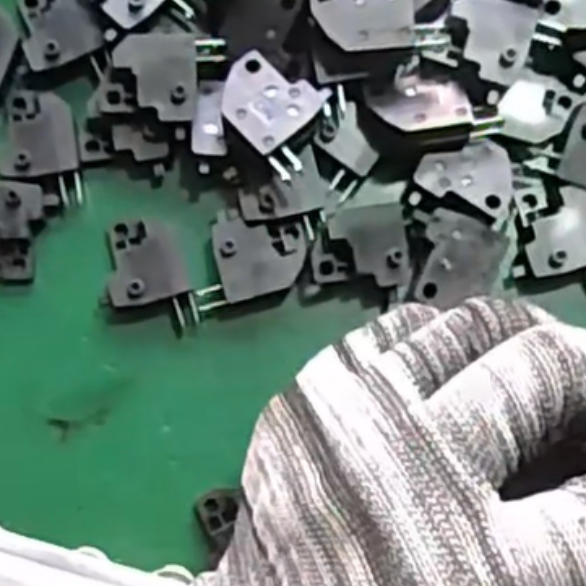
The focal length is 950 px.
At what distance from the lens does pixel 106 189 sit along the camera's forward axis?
0.293 metres

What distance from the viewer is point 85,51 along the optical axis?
0.963ft

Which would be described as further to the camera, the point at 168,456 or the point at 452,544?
the point at 168,456

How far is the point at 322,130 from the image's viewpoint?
290mm

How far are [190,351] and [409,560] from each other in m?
0.127

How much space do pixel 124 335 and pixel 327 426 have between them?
0.106 m

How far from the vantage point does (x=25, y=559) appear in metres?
0.265

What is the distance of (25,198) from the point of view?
283 millimetres

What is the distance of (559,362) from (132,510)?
0.472ft

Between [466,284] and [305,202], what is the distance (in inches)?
2.09

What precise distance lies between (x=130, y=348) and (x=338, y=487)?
118mm

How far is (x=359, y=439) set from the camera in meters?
0.194

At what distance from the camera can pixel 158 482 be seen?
28.0 cm

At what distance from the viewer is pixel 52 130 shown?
28.9 cm

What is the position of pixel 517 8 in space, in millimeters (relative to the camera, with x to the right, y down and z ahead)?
(62, -79, 283)

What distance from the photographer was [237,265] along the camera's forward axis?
28.3cm

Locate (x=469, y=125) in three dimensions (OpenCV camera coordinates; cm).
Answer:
(5.0, -4.7, 28.1)

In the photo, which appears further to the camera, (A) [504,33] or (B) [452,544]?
(A) [504,33]

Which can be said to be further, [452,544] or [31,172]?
[31,172]

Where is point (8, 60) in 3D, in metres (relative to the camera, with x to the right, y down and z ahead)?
(-0.087, -0.070, 0.291)

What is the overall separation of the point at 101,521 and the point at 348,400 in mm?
111
